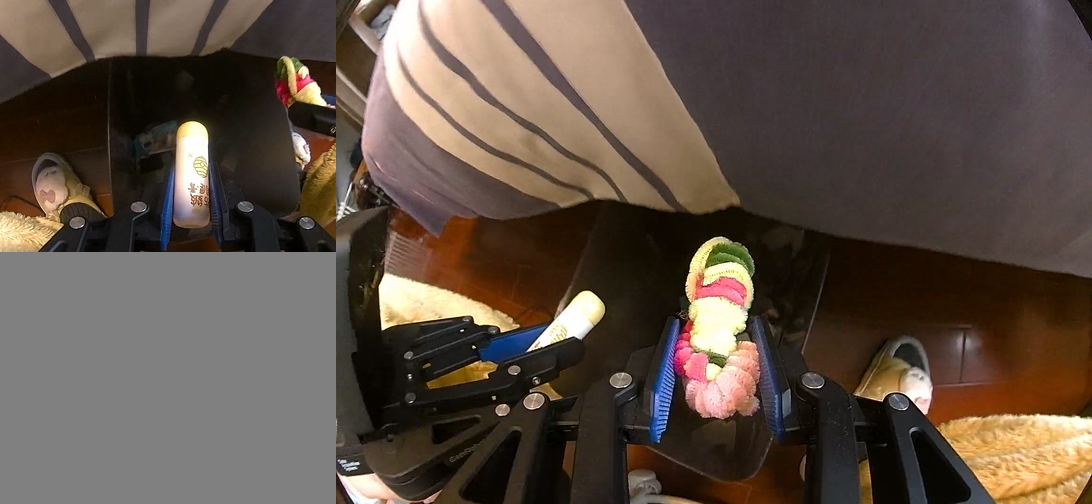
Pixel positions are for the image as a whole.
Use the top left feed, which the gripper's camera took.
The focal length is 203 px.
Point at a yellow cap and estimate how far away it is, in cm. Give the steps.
Pixel: (192, 129)
Edges: (177, 129), (207, 130)
Apparent size = √((207 - 177)² + (130 - 129)²) = 30 px
Physical size ≈ 1.9 cm
Depth = focal length × physical size / apparent size = 203 × 1.9 / 30 = 12.9 cm
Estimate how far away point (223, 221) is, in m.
0.07
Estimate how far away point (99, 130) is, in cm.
36.3
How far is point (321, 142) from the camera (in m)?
0.53
